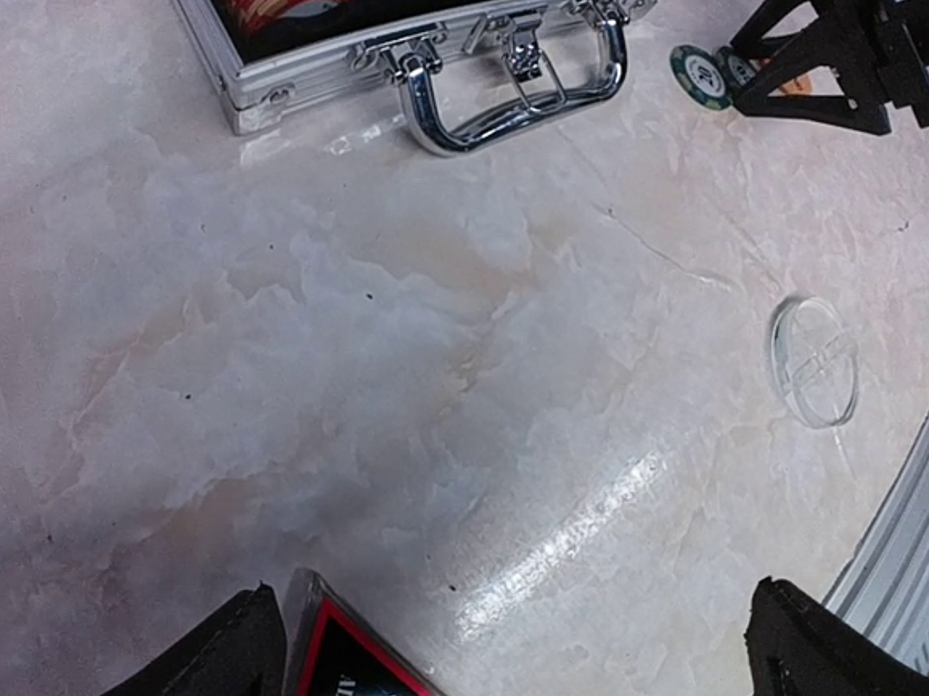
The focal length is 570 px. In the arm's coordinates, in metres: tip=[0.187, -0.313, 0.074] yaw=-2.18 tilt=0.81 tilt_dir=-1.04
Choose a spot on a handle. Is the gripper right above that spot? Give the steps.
Handle: at (524, 113)
Spot straight below the gripper: (419, 575)
Offset right in the image ~ 0.032 m
Offset up in the image ~ 0.155 m
Image right, in the arm's axes = (cos(yaw), sin(yaw)) = (cos(-2.18), sin(-2.18)) = (-0.572, -0.820)
Image up, in the arm's axes = (-sin(yaw), cos(yaw)) = (0.820, -0.572)
Move = offset right * image right + offset up * image up = 0.032 * (-0.572, -0.820) + 0.155 * (0.820, -0.572) = (0.109, -0.115) m
Goal = tip + move = (0.187, -0.313) + (0.109, -0.115) = (0.296, -0.428) m
Distance to move = sqrt(0.109**2 + (-0.115)**2) = 0.158 m
Lined up (within 0.02 m)? 0.158 >= 0.02, so no
